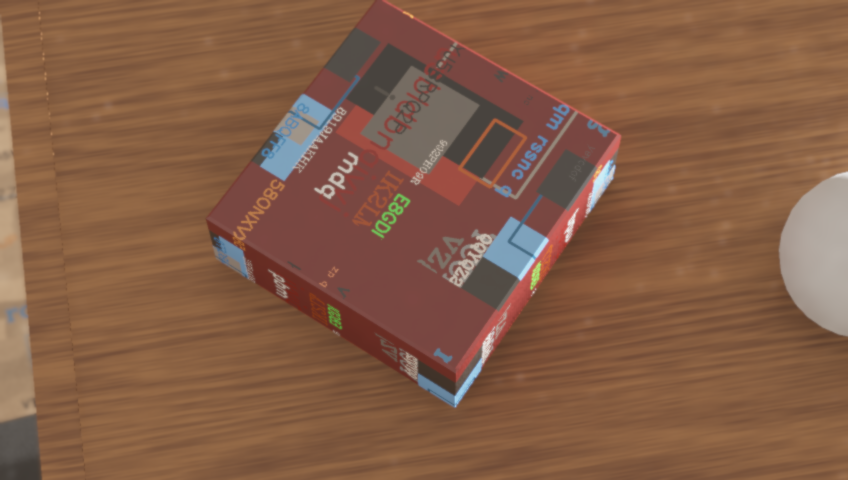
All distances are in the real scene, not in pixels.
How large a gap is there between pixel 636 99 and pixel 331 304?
0.361 feet

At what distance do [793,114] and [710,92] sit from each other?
0.02 metres

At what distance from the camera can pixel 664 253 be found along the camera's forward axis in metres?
0.50

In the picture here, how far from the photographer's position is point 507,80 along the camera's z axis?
1.612 feet

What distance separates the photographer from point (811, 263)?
464 millimetres

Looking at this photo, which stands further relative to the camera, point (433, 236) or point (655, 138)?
point (655, 138)

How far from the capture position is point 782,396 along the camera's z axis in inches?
19.08

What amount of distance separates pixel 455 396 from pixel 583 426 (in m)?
0.04

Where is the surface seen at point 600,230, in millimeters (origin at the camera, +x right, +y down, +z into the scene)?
(48, -3, 504)

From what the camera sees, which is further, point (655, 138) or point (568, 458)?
point (655, 138)

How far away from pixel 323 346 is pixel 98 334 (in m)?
0.06

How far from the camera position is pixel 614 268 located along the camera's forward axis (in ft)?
1.64

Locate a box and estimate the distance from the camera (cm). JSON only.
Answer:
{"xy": [414, 199], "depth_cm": 47.7}

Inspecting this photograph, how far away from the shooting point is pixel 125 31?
529mm

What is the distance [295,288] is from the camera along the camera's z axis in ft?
1.57

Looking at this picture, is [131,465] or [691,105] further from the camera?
[691,105]

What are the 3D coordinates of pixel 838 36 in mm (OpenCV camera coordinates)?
(117, -57, 528)

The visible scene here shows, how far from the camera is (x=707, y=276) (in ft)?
1.64
